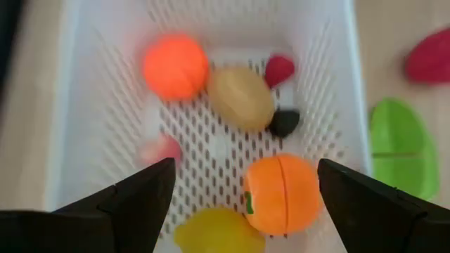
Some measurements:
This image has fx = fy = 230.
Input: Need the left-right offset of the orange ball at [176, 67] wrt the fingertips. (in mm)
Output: 45 mm left
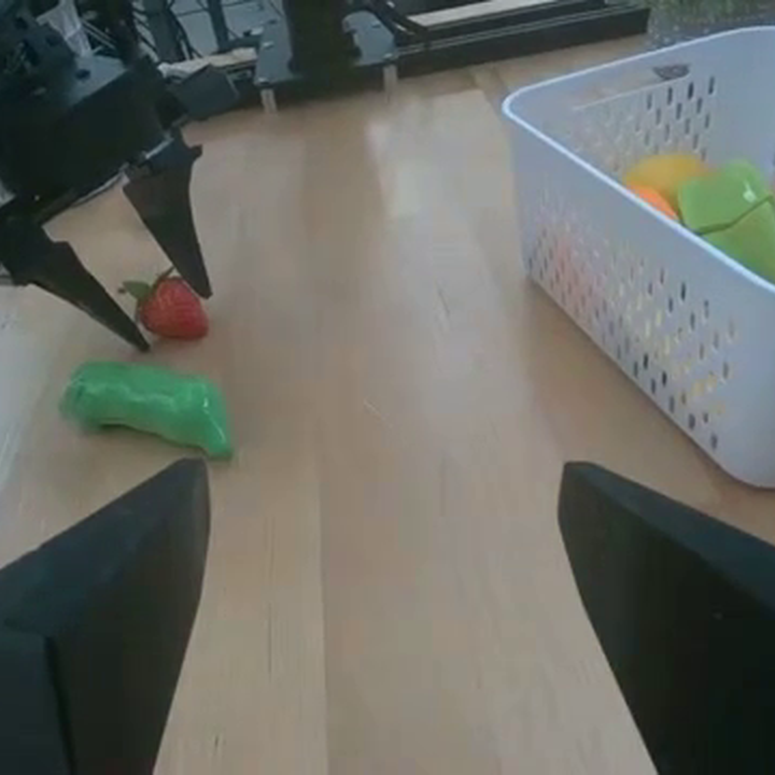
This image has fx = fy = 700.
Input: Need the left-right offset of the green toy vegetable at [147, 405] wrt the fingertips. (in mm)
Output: 88 mm left
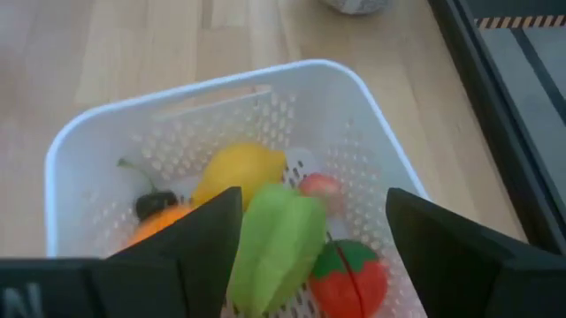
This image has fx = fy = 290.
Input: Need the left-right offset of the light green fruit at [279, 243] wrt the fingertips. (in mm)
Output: 12 mm left
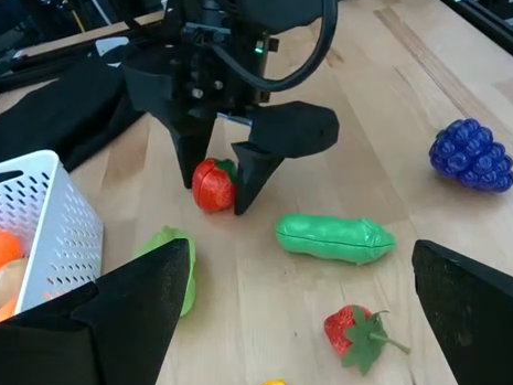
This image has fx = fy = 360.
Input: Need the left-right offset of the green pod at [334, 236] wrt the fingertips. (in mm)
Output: 35 mm right
